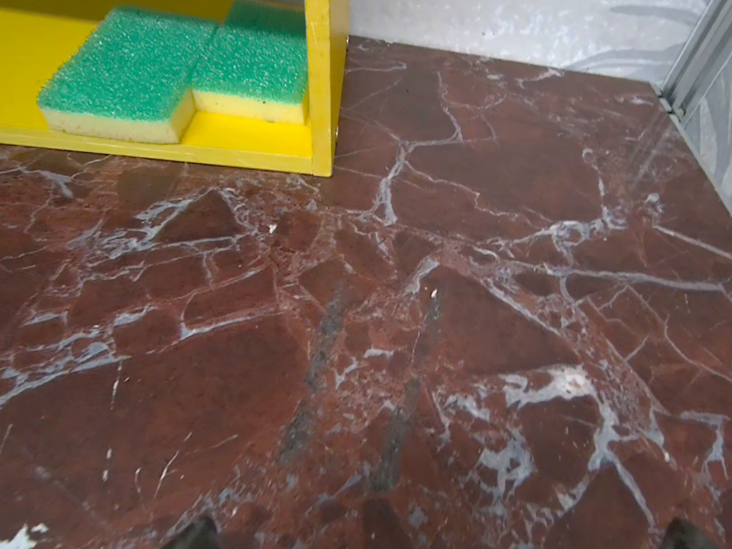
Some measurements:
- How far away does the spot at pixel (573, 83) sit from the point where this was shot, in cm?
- 40.9 cm
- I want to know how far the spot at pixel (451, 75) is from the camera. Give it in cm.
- 39.6 cm
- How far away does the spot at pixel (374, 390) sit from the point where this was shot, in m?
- 0.214 m
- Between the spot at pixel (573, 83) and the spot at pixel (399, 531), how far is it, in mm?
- 407 mm
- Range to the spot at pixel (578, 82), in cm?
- 41.2 cm
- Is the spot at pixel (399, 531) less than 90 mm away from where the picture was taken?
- no
